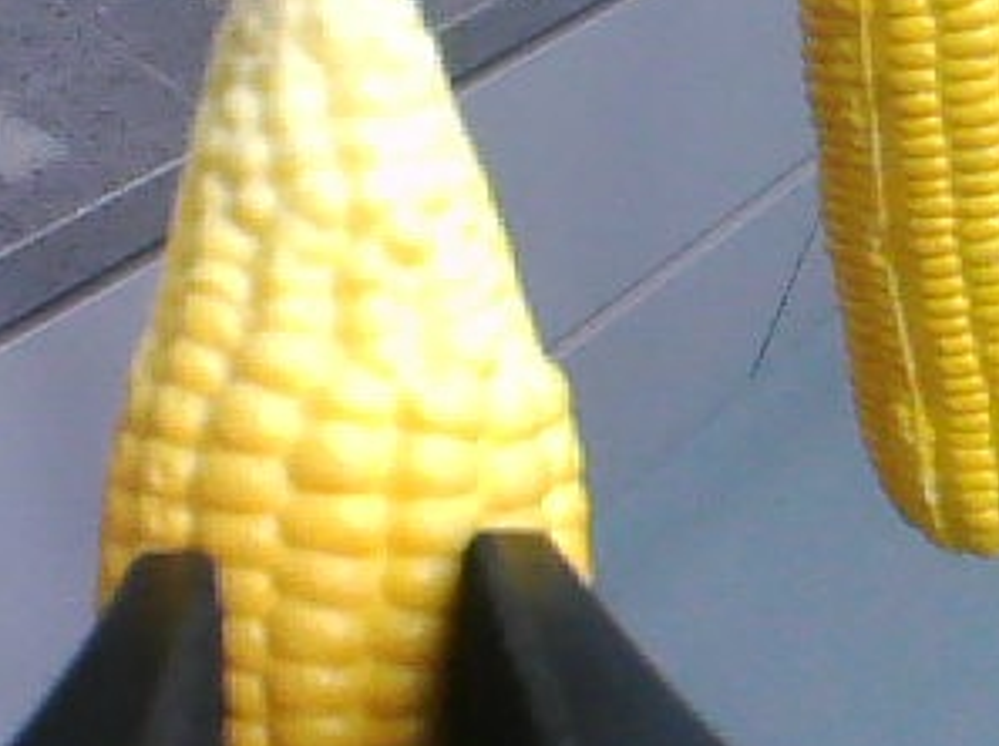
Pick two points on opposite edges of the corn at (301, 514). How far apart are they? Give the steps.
True span ≈ 3.5 cm
Endpoints: (105, 514), (586, 514)
Apparent span = 586 - 105 = 481 px
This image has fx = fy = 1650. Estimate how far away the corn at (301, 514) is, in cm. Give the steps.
Depth = focal length × true span / apparent span = 1650 × 3.5 / 481 = 12.0 cm
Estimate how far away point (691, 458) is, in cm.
187.5
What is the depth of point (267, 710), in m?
0.091
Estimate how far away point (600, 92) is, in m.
0.969
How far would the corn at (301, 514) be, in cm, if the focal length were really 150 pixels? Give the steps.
Depth = focal length × true span / apparent span = 150 × 3.5 / 481 = 1.1 cm
